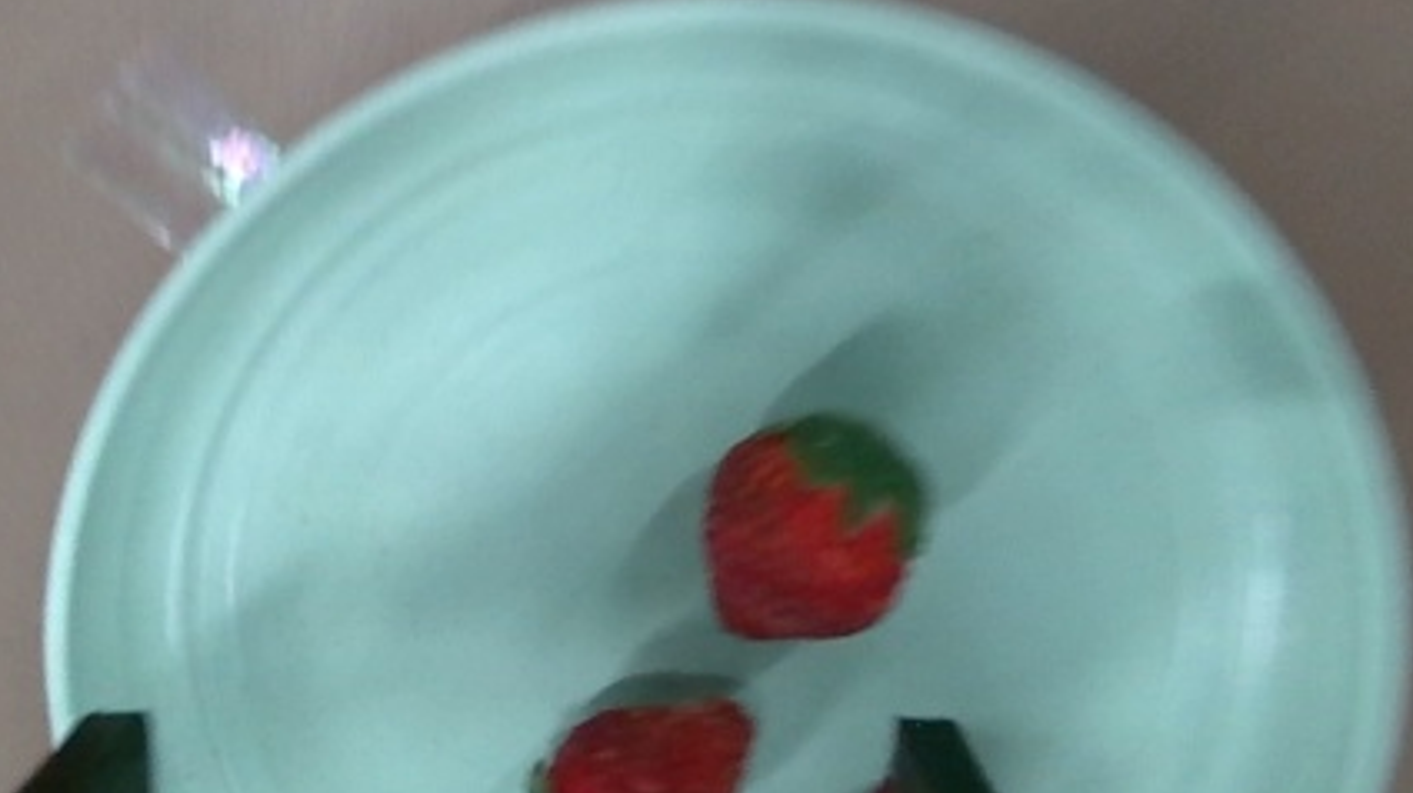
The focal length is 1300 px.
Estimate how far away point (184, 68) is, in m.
0.201
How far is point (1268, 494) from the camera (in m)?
0.193
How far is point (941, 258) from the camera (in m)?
0.197
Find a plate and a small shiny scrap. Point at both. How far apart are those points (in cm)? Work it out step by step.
Plate: at (394, 418), depth ≈ 20.2 cm
Small shiny scrap: at (178, 144), depth ≈ 20.2 cm
Gap in the image plane ≈ 5.5 cm
Depth gap = 20.2 - 20.2 = 0.0 cm
Straight-line distance = √(gap in the image plane² + depth gap²) = √(5.5² + 0.0²) = 5.5 cm
